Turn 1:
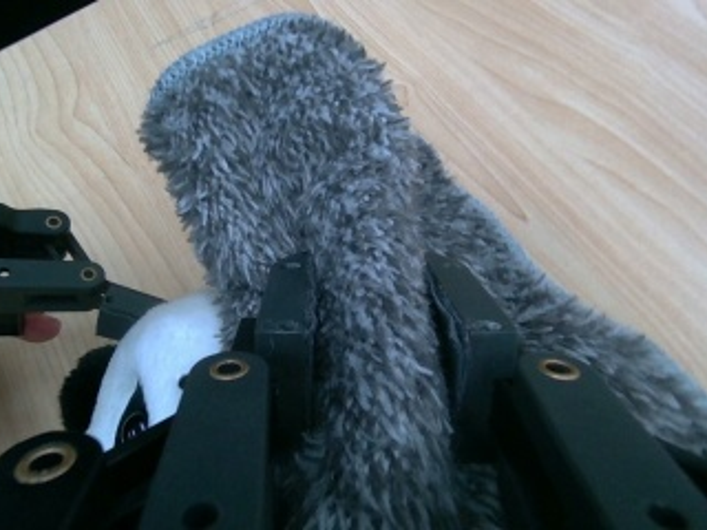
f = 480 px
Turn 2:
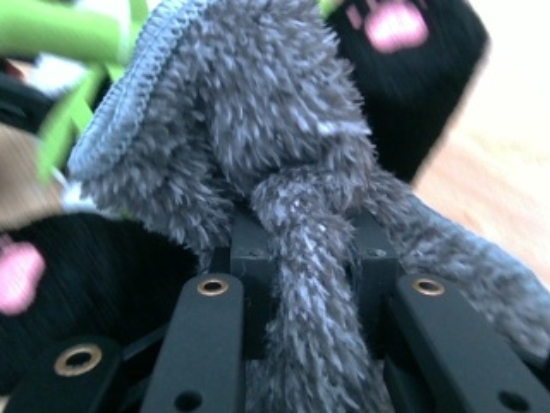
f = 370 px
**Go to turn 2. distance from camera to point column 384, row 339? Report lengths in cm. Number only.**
7.8

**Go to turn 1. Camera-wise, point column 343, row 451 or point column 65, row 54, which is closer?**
point column 343, row 451

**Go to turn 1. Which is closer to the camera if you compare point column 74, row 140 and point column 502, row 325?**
point column 502, row 325

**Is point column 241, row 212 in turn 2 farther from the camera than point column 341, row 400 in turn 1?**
Yes

